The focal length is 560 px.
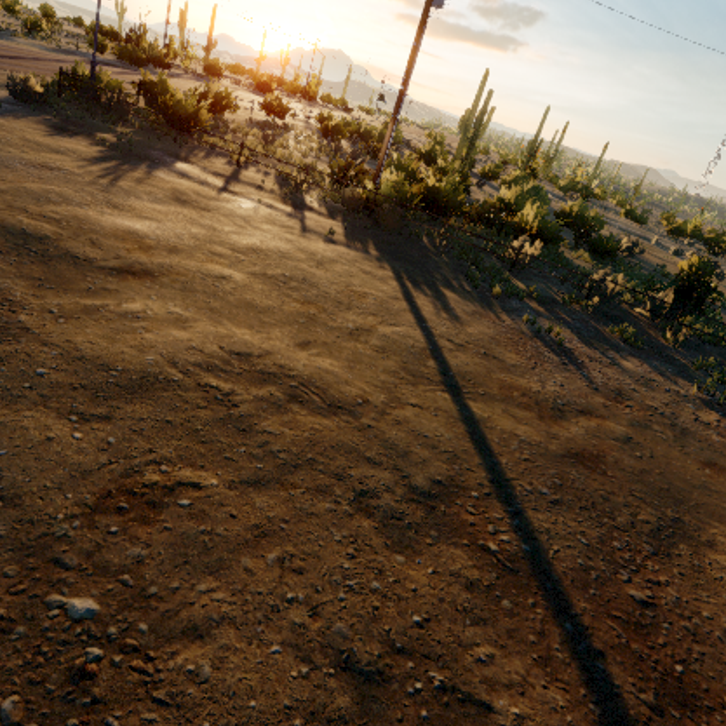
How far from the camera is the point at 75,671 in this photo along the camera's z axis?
10.7 feet

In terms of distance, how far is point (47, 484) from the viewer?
4370mm

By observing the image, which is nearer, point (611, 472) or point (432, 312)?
point (611, 472)

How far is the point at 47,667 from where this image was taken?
10.5ft

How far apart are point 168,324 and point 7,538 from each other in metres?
3.96

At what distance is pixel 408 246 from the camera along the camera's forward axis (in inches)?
654

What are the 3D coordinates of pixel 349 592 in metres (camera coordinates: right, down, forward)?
(-0.11, 1.82, 4.36)

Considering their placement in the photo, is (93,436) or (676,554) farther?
(676,554)

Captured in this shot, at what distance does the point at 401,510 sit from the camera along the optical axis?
5476 millimetres

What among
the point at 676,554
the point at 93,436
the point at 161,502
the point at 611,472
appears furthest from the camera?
the point at 611,472

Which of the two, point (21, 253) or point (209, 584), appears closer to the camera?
point (209, 584)

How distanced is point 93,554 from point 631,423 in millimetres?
8598

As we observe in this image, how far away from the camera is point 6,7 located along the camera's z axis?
53.8 meters

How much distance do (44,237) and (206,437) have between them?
5.20m

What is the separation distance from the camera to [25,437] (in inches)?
187

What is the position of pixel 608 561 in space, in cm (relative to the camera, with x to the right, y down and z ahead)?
(256, 208, 580)

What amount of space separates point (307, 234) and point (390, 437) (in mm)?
8700

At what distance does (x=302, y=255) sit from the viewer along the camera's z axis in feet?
40.0

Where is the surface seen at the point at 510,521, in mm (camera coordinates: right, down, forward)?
(1557, 1678, 5864)

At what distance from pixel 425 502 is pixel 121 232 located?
289 inches

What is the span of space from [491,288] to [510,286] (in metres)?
0.80

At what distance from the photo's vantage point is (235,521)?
4672mm

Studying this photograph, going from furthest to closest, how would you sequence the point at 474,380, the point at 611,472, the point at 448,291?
the point at 448,291 → the point at 474,380 → the point at 611,472
